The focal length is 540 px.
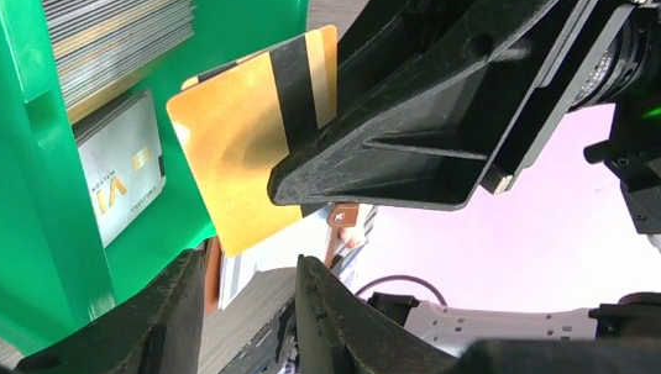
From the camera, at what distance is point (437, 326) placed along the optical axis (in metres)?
0.61

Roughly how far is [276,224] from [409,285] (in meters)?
0.80

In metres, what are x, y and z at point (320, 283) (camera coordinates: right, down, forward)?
(-0.002, 0.020, 0.111)

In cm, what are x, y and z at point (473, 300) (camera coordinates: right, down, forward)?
(24.2, 19.6, 95.8)

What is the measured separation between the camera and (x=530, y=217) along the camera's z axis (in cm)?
88.8

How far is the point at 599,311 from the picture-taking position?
49.2cm

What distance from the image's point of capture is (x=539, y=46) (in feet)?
0.58

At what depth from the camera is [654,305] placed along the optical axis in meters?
0.47

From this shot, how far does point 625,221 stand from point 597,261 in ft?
0.24

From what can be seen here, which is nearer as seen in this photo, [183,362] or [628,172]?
[183,362]

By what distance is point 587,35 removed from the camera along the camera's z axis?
18.4cm

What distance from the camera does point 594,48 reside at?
185mm

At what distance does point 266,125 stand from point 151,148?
7.8cm

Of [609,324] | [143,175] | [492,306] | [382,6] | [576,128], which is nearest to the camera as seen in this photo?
[382,6]

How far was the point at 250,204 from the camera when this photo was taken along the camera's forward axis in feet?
0.63

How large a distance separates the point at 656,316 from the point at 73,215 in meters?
0.48

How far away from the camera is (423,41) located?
20.4 centimetres

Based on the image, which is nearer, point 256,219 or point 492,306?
point 256,219

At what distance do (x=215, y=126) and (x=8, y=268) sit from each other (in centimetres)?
7.4

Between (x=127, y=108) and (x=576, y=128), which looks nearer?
(x=127, y=108)

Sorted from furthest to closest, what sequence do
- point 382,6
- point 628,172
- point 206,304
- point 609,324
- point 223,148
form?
point 609,324 > point 206,304 > point 628,172 > point 382,6 > point 223,148

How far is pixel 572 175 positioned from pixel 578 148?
0.137 ft

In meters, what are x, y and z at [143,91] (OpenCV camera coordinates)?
(-0.077, -0.039, 0.212)
